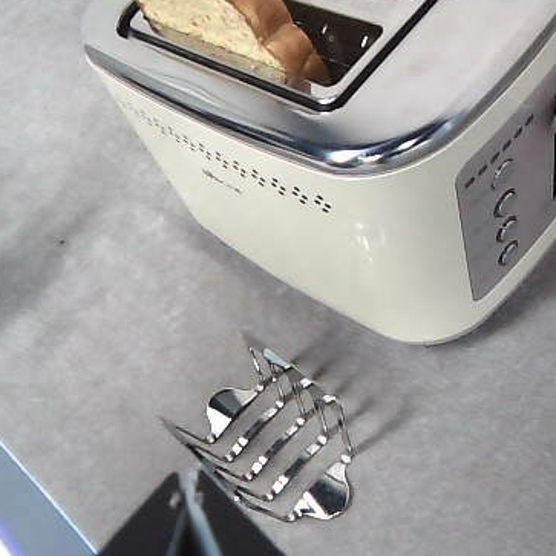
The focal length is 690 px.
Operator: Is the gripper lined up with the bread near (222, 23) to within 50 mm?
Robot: no
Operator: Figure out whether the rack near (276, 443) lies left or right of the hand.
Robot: right
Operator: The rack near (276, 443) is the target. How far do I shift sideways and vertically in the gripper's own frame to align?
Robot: right by 54 mm, down by 133 mm
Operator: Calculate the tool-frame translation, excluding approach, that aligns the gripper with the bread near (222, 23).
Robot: right by 15 mm, up by 99 mm
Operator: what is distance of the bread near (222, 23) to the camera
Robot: 320 mm
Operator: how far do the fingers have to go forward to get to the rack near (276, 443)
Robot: 275 mm
